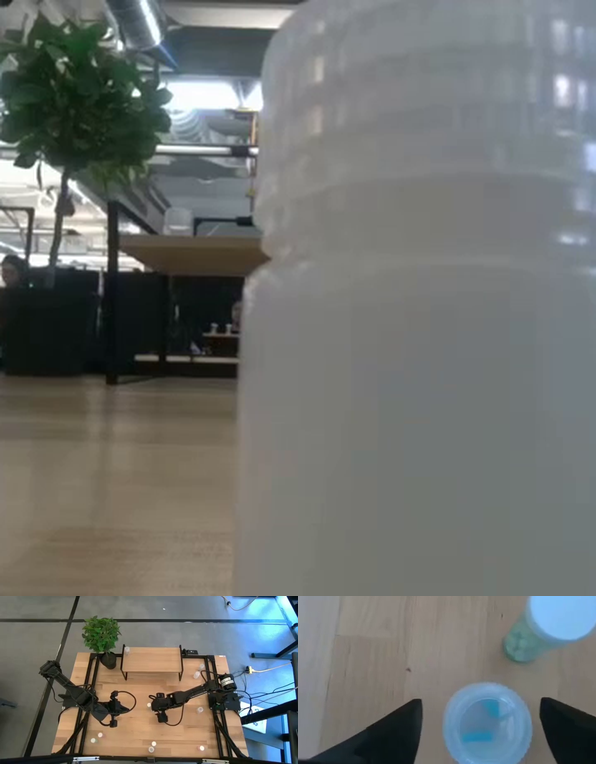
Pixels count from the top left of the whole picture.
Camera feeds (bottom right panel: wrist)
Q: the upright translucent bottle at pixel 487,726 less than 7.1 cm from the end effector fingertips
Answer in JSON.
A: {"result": true}
